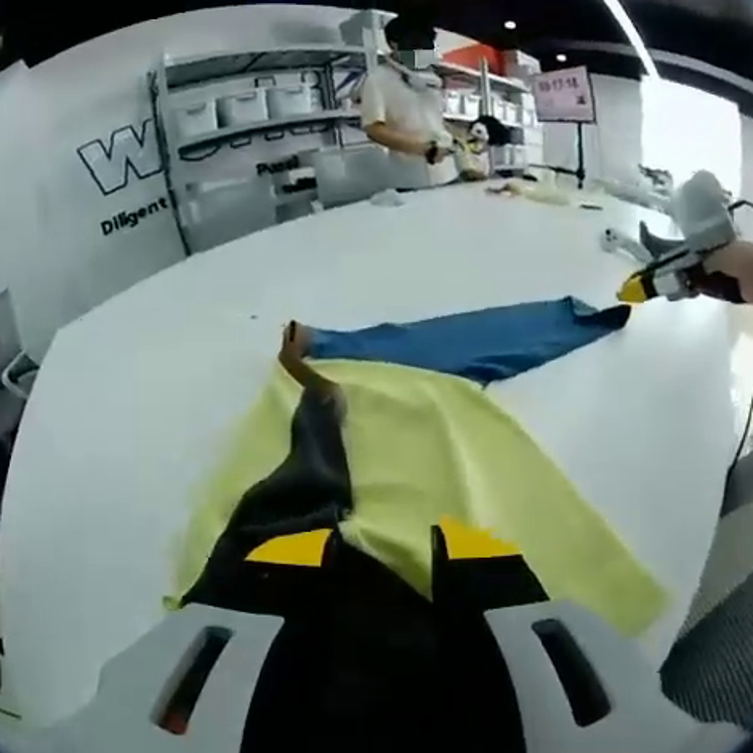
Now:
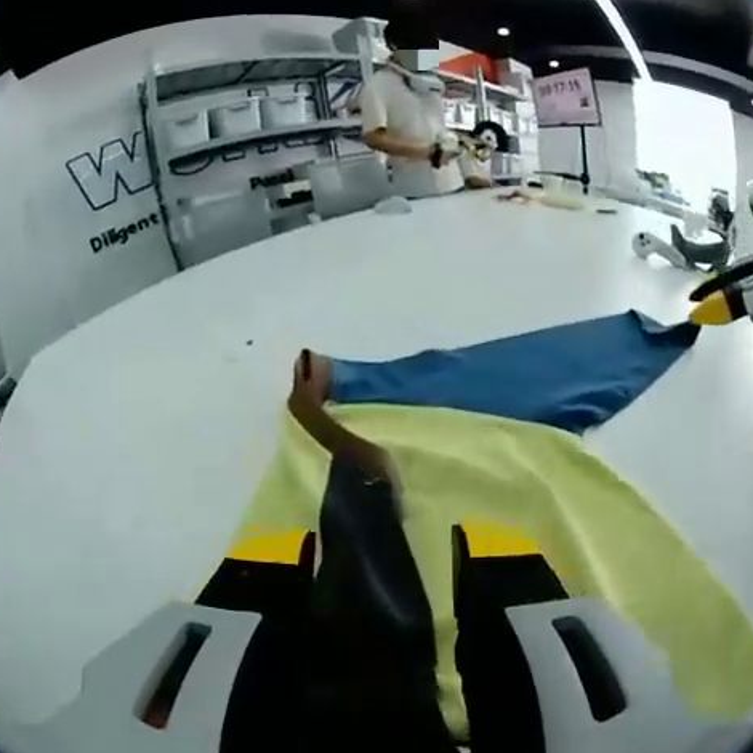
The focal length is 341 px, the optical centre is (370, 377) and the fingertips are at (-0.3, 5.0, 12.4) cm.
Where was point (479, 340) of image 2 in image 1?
[428, 317]
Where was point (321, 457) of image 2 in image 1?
[296, 390]
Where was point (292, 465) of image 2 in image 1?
[276, 396]
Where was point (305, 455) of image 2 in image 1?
[286, 390]
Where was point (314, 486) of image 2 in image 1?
[290, 407]
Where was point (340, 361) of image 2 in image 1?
[318, 330]
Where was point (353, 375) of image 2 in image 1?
[326, 340]
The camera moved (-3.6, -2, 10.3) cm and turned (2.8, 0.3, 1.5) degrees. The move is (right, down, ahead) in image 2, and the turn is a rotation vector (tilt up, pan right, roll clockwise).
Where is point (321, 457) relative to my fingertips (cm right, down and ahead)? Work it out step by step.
Same point in image 1: (296, 390)
Lens distortion: small
Without the rotation = (296, 390) rotated by (-2.8, -0.3, -1.5) degrees = (294, 409)
Parallax in y = 409 − 457 = -48 px
Pixels from centre = 409 − 377 = 32 px
Depth = (focal length × move down − pixels from centre × move ahead) / parallax = (341 × (-2) − 32 × 10.3) / (-48) = (-682 − 329.6) / (-48) = -1011.6 / (-48) = 21.1 cm
Right of the camera ≈ -3.1 cm
Down from the camera ≈ 5.1 cm
Offset = (right, down, depth) − fingertips = (-3.1, 5.1, 21.1) − (-0.3, 5.0, 12.4) = (-2.8, 0.1, 8.7) cm
Would the fingertips close on that exact spot? no
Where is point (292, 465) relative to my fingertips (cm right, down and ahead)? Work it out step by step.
Same point in image 1: (276, 396)
Lens distortion: small
Without the rotation = (276, 396) rotated by (-2.8, -0.3, -1.5) degrees = (274, 415)
Parallax in y = 415 − 465 = -50 px
Pixels from centre = 415 − 377 = 38 px
Depth = (focal length × move down − pixels from centre × move ahead) / parallax = (341 × (-2) − 38 × 10.3) / (-50) = (-682 − 391.4) / (-50) = -1073.4 / (-50) = 21.5 cm
Right of the camera ≈ -5.1 cm
Down from the camera ≈ 5.8 cm
Offset = (right, down, depth) − fingertips = (-5.1, 5.8, 21.5) − (-0.3, 5.0, 12.4) = (-4.8, 0.8, 9.1) cm
Would the fingertips close on that exact spot? no
